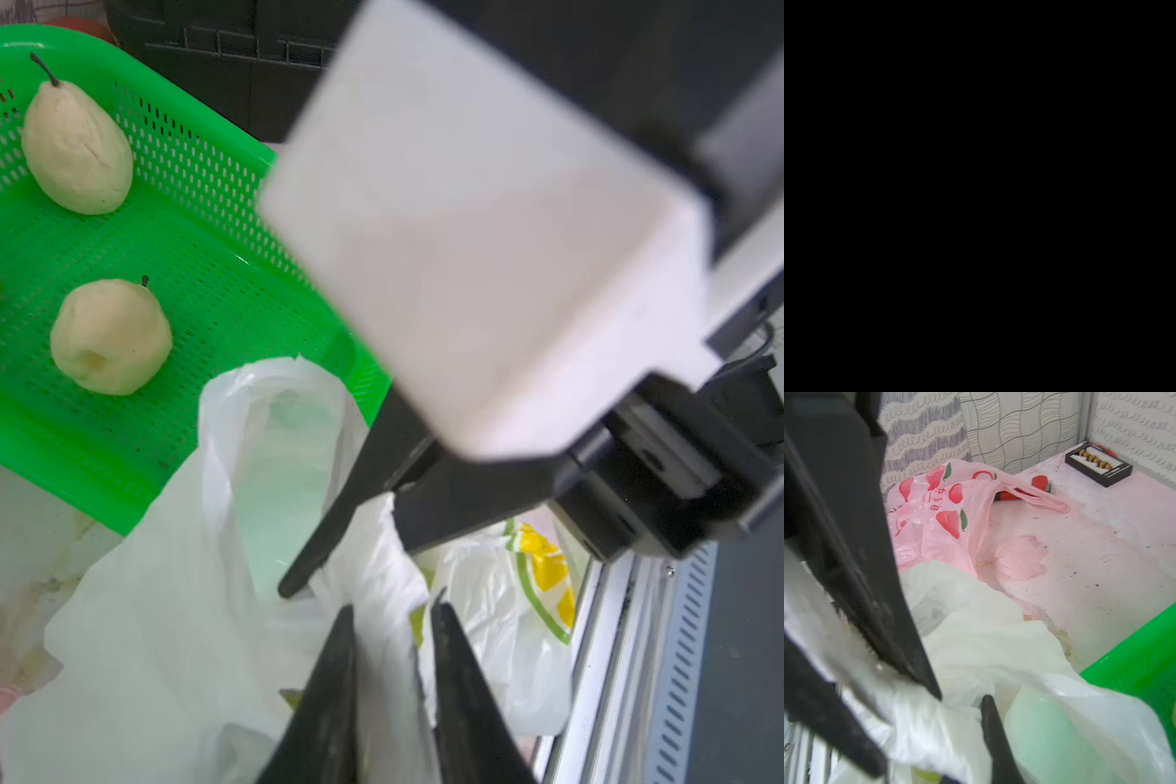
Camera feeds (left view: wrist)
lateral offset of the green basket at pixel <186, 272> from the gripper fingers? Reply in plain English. About 18.5cm left, I think.
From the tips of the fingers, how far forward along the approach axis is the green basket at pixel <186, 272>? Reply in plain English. Estimated 32.4cm.
